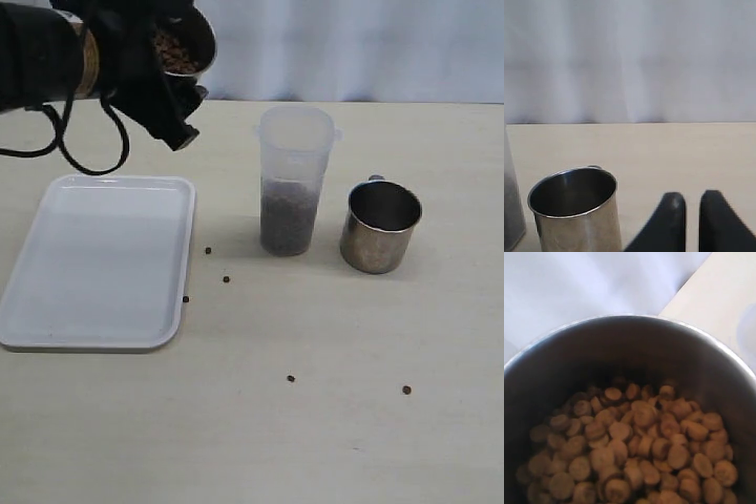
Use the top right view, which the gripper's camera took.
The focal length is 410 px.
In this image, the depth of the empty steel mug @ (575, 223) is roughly 15in.
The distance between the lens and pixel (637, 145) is 27in.
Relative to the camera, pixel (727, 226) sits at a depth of 4in.
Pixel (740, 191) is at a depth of 21in.
